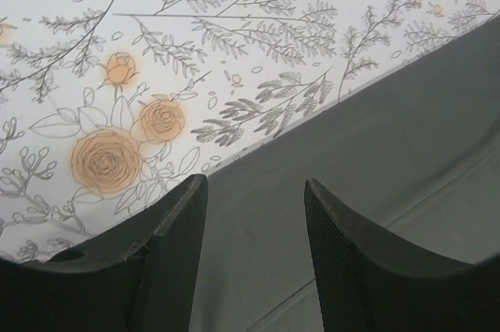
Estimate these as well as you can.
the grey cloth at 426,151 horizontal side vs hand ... Right.
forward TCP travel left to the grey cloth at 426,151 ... 11.3cm.
